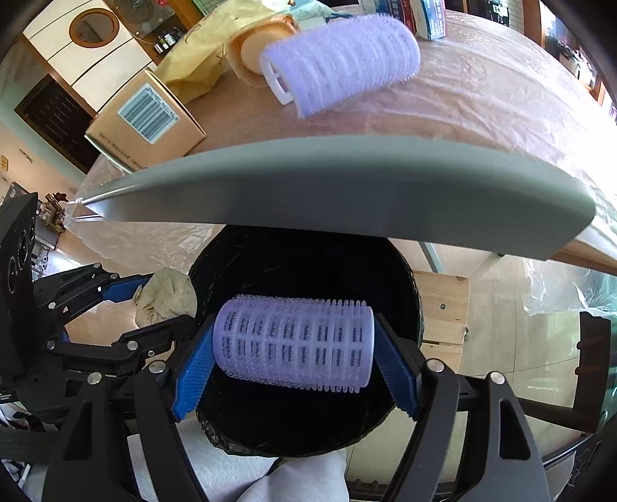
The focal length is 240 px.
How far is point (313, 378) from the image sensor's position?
0.286ft

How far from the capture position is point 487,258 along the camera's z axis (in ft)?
2.360

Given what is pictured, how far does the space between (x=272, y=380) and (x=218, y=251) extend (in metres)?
0.167

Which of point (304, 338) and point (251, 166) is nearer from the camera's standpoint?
point (251, 166)

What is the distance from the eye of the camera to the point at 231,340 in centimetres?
9.5

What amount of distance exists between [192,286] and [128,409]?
0.366ft

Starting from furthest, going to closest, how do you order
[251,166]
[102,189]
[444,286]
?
[444,286], [102,189], [251,166]

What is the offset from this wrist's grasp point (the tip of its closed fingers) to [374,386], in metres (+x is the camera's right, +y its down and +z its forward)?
(0.053, 0.054, 0.017)

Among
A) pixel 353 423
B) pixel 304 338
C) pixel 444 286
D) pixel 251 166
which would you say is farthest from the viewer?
pixel 444 286

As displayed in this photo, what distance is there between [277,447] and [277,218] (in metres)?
0.169

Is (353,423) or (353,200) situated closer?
(353,200)

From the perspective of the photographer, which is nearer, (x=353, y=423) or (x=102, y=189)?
(x=102, y=189)

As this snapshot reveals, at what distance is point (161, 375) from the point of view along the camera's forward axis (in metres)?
0.065

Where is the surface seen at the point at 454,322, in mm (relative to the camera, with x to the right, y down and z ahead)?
(264, 104, 328)

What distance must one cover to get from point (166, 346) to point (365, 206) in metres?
0.141

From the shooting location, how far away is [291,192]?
7.0 cm

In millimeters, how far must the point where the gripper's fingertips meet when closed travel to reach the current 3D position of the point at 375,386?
78

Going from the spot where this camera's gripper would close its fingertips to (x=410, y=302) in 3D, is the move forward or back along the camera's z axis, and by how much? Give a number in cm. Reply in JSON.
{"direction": "forward", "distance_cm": 3.0}

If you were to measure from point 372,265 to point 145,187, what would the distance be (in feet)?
0.554

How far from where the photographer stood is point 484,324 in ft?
2.113

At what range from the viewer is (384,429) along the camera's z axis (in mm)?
636

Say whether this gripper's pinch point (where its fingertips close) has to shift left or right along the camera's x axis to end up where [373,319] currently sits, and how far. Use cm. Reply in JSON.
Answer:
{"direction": "right", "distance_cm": 3.0}

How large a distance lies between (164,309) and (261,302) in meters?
0.087

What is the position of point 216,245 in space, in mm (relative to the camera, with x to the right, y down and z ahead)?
(-82, -15, 230)

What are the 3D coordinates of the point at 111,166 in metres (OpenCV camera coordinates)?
(-0.197, -0.099, 0.178)

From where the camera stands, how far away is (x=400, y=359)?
76mm

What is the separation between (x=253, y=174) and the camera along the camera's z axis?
0.215 ft
